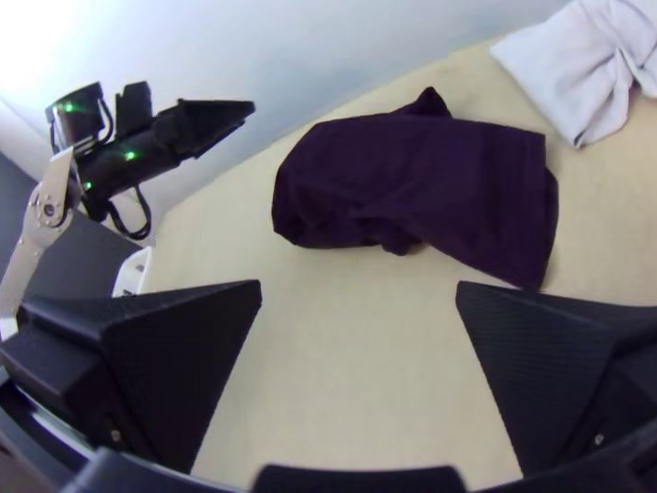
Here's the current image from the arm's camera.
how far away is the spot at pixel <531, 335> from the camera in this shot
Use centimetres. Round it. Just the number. 6
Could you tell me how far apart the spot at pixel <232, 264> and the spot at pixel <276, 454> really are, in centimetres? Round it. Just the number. 32
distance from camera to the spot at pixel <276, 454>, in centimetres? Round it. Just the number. 31
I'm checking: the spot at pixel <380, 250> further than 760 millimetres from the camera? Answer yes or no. No.
